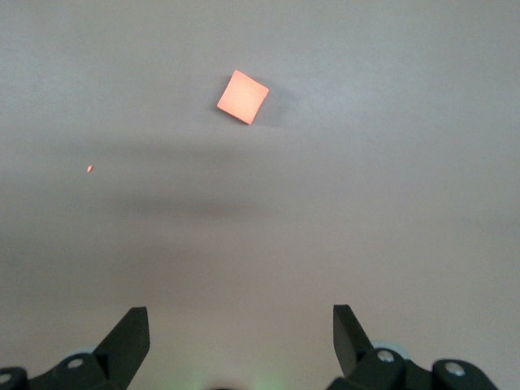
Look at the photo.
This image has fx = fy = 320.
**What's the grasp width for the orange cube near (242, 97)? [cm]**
About 6.2 cm.

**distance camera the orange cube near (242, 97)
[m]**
Roughly 0.501 m from the viewpoint.

